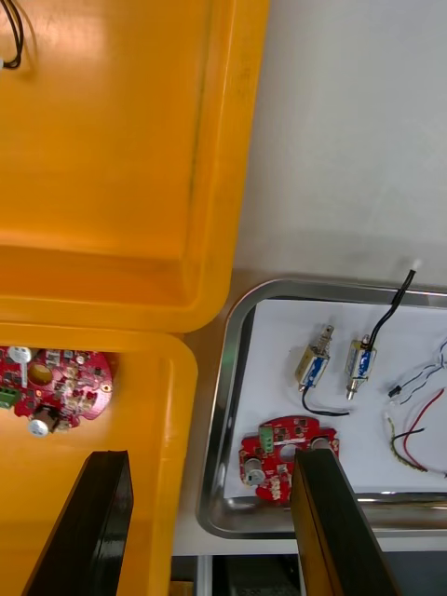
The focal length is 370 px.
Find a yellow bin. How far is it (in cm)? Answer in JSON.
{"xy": [123, 164], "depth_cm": 22.8}
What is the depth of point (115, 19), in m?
0.198
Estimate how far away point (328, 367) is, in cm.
30.1
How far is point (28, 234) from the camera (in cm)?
23.8
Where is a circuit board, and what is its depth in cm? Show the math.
Position in the image: (270, 458)
Edge pixels: (250, 484), (318, 421)
Span in the image = √((318 - 250)² + (484 - 421)²) = 93 px
True span ≈ 8.0 cm
Distance from the camera = focal length × true span / span in the image = 370 × 8.0 / 93 = 31.8 cm
